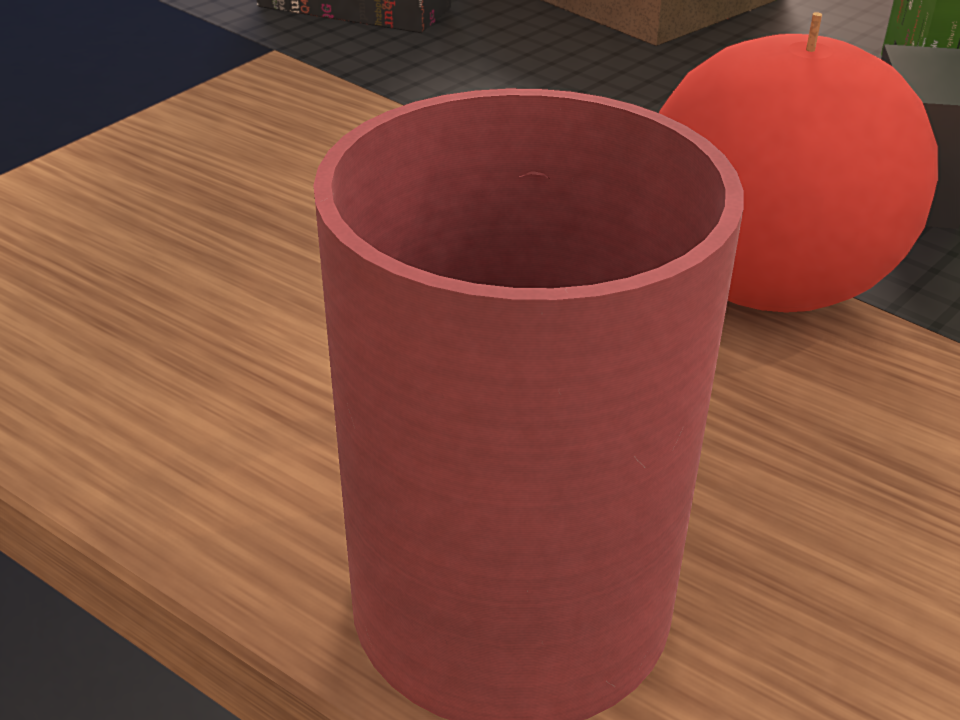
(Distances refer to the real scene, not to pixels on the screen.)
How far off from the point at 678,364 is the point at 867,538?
117 mm

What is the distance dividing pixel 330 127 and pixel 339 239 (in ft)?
0.922

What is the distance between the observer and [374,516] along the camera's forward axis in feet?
0.689

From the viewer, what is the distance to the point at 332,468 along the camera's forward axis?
0.292 m

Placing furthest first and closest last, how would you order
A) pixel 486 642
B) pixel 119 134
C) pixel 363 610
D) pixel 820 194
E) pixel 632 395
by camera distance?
pixel 119 134 → pixel 820 194 → pixel 363 610 → pixel 486 642 → pixel 632 395

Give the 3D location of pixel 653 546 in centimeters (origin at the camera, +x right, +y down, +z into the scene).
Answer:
(3.2, 3.5, 21.1)

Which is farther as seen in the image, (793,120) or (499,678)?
(793,120)

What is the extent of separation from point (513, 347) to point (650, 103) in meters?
0.320

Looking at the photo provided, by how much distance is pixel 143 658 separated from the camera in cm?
132.4

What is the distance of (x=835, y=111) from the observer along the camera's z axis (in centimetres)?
29.8

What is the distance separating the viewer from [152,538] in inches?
10.71

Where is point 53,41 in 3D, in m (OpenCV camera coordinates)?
(-1.051, -0.785, 2.778)

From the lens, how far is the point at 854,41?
52.0cm

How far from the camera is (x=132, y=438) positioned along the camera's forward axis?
30.0cm

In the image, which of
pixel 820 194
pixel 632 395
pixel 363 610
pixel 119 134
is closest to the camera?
pixel 632 395

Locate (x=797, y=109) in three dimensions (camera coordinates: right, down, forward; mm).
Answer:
(84, -66, 299)

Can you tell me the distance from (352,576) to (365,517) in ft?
0.097

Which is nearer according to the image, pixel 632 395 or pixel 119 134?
pixel 632 395

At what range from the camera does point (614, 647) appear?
222 millimetres

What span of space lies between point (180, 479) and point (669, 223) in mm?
144

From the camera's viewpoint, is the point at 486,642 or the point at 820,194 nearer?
the point at 486,642

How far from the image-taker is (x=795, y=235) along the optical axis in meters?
0.303

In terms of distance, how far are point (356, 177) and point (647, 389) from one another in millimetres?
68
